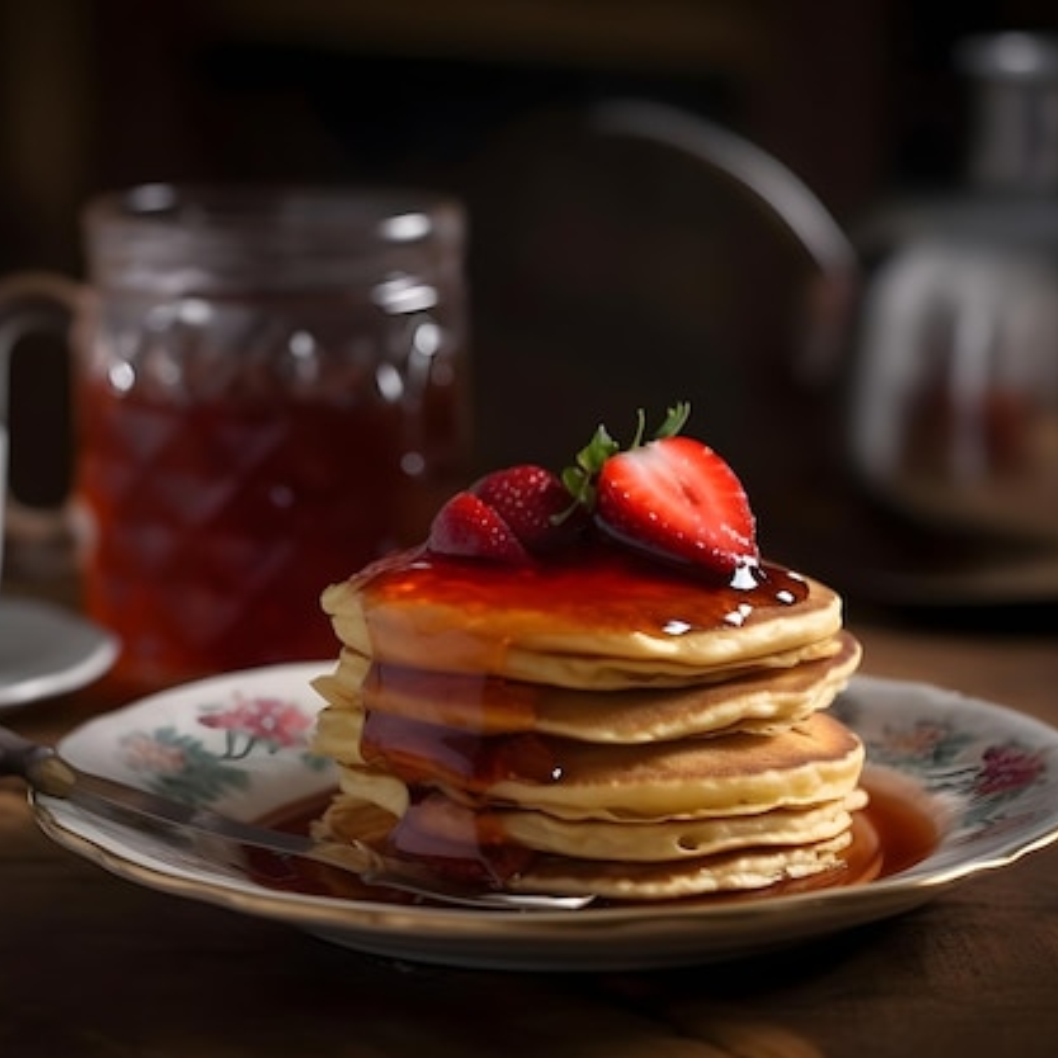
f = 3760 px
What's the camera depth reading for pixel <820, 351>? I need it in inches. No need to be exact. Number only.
45
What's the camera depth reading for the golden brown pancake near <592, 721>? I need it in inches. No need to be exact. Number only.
28
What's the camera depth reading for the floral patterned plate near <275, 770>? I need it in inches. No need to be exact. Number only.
32
